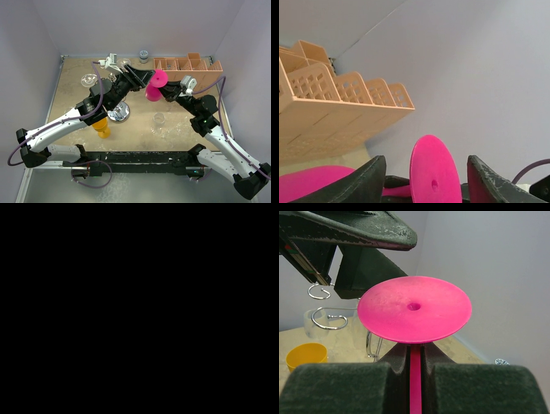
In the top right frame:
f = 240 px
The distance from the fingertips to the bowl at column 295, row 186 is 144 mm.
